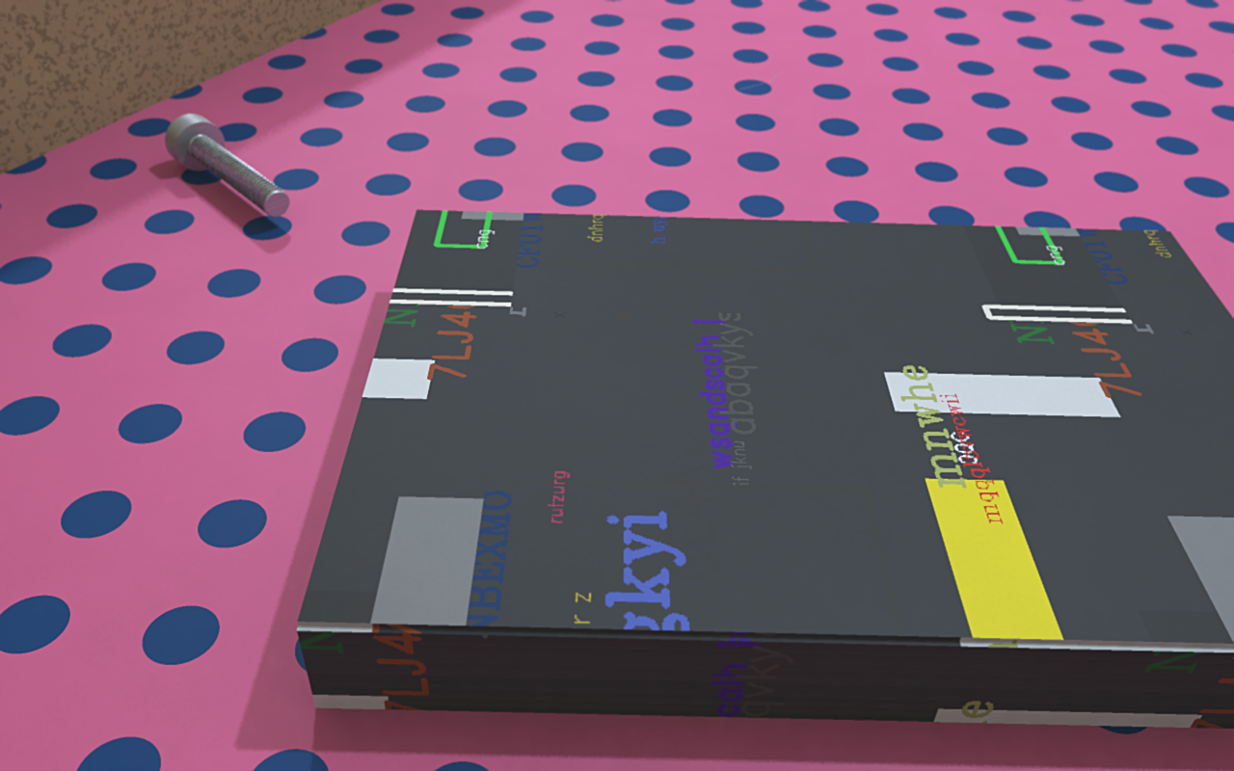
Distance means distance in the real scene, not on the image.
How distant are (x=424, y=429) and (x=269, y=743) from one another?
0.062 metres

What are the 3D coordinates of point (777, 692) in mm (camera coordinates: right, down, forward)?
(27, 51, 185)

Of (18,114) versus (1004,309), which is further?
(18,114)

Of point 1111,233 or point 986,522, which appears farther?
point 1111,233

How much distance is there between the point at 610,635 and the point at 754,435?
0.055 m

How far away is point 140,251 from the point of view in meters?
0.297

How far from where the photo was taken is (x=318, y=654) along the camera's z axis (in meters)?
0.179

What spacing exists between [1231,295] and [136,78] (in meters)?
0.334

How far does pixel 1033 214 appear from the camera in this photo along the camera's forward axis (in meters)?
0.326

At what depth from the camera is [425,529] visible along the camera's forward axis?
0.628 feet

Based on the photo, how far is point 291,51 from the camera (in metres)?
0.402

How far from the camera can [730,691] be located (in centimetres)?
18.5

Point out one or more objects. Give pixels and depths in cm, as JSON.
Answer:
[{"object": "bolt", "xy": [210, 154], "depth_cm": 31.8}]

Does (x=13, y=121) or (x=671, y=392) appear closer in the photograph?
(x=671, y=392)

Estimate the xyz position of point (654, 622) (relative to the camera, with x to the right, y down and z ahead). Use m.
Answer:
(0.006, 0.038, 0.177)

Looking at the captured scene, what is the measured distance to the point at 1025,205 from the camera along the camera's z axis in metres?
0.330

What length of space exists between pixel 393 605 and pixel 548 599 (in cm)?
2.5

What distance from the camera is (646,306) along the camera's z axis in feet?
0.805
